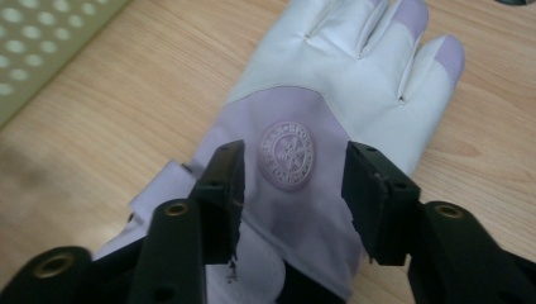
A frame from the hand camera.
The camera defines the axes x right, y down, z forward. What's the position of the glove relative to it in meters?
0.032, -0.030, 0.125
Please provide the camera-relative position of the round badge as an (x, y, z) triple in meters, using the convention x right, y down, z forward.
0.008, -0.001, 0.109
